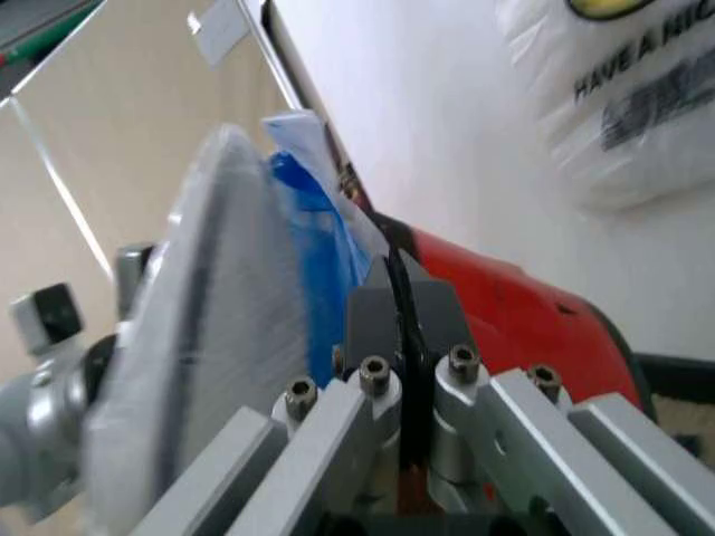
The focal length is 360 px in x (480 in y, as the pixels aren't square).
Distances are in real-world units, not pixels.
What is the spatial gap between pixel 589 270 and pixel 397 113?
41.7 cm

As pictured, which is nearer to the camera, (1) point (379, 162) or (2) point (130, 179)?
(1) point (379, 162)

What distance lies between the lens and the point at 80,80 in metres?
2.019

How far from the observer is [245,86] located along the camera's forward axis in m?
2.158

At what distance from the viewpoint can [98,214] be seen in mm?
2032

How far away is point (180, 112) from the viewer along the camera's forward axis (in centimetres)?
205.3

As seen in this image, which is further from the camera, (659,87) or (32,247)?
(32,247)

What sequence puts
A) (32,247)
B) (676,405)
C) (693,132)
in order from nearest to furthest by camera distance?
(693,132) < (676,405) < (32,247)

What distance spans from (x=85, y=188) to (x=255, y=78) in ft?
3.526

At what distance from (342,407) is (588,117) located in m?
0.441

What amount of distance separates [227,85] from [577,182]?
82.92 inches

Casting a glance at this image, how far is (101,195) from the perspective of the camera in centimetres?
203.5

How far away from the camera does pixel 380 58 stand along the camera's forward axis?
715 mm

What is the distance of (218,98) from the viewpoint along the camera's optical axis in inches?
83.25

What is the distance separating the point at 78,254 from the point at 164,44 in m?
1.024

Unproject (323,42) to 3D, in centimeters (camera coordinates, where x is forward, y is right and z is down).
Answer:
(87.0, -7.6, -40.9)

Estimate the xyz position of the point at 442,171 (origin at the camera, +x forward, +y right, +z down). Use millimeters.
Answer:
(704, 171, -143)

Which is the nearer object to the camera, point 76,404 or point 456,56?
point 76,404

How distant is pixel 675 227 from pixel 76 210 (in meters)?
2.535

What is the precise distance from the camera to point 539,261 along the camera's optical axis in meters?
0.590

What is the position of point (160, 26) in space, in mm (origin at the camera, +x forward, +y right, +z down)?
(2089, -1134, -1061)

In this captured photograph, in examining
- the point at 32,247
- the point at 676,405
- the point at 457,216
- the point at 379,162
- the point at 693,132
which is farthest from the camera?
the point at 32,247

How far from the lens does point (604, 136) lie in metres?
0.393
